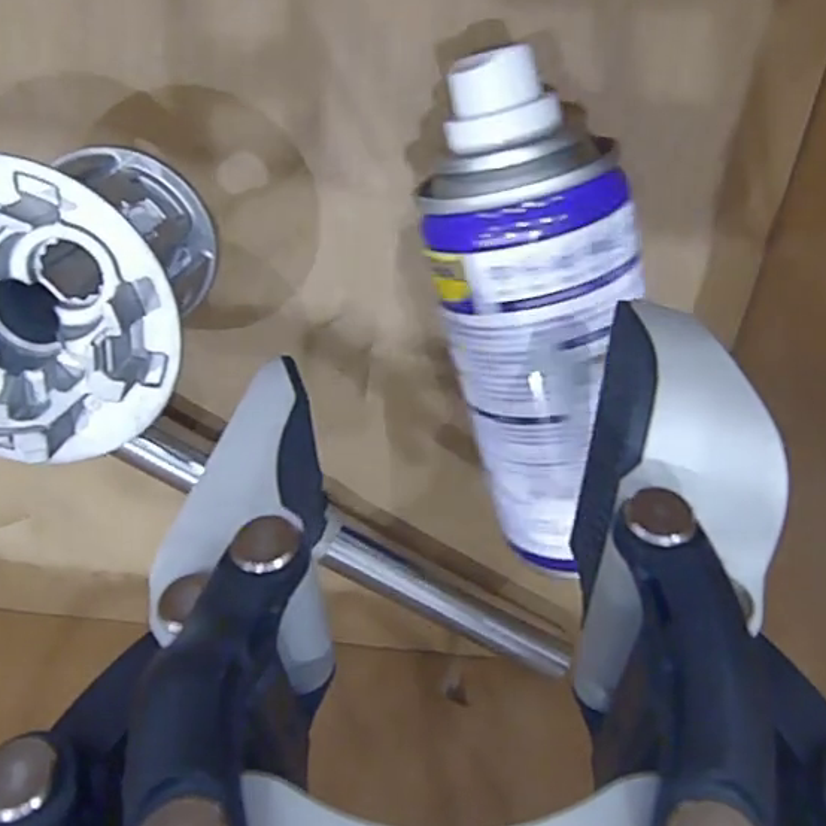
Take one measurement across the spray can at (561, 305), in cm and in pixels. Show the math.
Real span ≈ 4.4 cm
Opposite edges: (445, 333), (645, 285)
Apparent span = sqrt((645 - 445)^2 + (333 - 285)^2) = 206 px
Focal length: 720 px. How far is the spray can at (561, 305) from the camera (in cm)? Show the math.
Depth = focal length * real span / apparent span = 720 * 4.4 / 206 = 15.4 cm
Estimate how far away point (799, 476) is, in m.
0.17
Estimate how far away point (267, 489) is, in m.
0.10
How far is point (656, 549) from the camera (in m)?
0.08
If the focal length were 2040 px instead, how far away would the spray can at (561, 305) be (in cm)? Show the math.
Depth = focal length * real span / apparent span = 2040 * 4.4 / 206 = 43.6 cm
